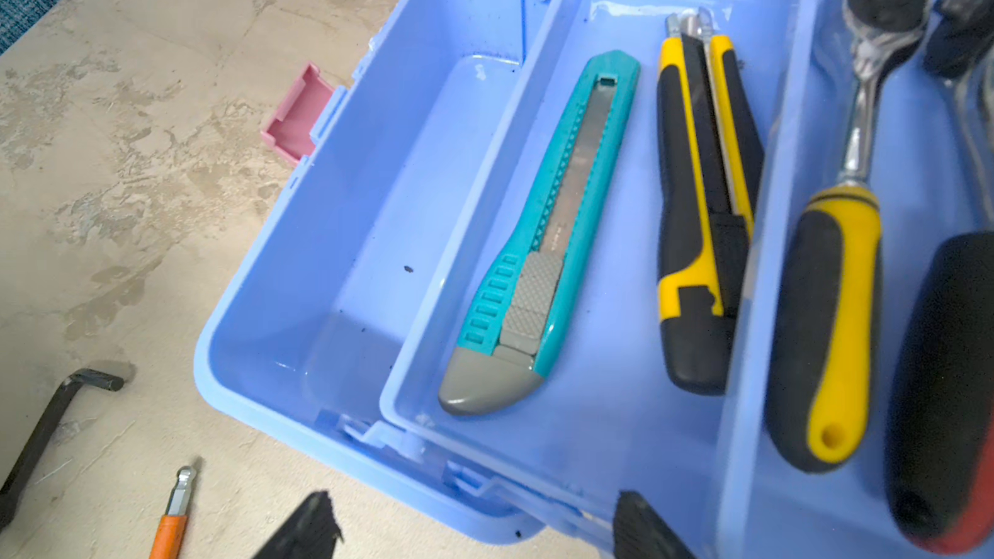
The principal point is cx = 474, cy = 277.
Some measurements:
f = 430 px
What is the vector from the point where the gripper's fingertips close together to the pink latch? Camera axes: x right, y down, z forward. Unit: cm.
(-9.2, -13.2, 13.1)

